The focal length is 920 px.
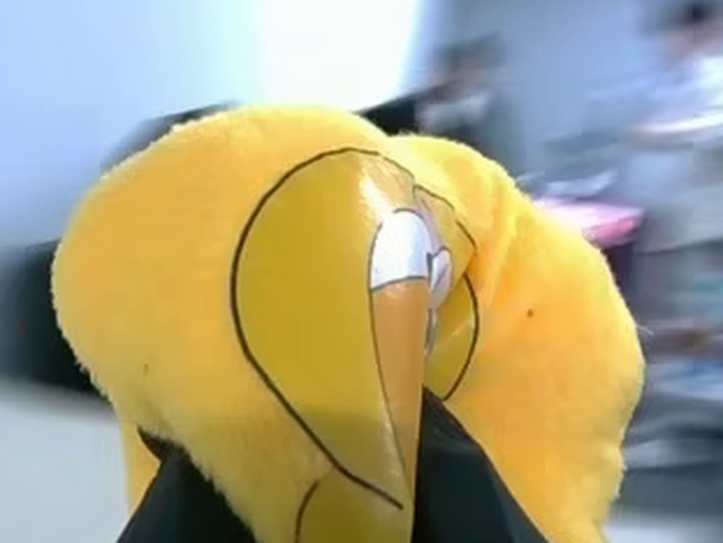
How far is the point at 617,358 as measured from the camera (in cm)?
12.6

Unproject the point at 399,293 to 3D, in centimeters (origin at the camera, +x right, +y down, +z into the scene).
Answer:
(0.3, 0.2, 7.2)

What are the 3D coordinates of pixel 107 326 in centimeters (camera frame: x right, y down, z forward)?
(-2.1, 0.5, 7.4)

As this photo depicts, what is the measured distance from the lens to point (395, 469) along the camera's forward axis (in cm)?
6.5

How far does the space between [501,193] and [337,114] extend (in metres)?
0.050

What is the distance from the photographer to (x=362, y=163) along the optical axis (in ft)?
0.253

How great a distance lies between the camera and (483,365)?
4.56 inches

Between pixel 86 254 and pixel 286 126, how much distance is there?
0.067 feet

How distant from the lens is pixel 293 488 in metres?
0.063

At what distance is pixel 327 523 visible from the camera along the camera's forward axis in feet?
0.204

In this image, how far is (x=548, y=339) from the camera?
4.71 inches

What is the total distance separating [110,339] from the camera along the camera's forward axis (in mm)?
74

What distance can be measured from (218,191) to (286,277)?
10 mm

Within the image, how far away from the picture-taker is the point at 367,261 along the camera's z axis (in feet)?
0.235

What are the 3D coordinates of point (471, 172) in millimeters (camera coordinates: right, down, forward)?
(14, -13, 125)
